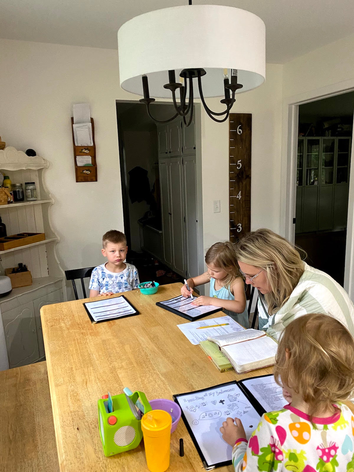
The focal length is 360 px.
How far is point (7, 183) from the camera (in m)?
2.617
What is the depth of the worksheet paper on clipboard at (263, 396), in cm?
116.3
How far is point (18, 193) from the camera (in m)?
2.705
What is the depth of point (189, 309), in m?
1.842
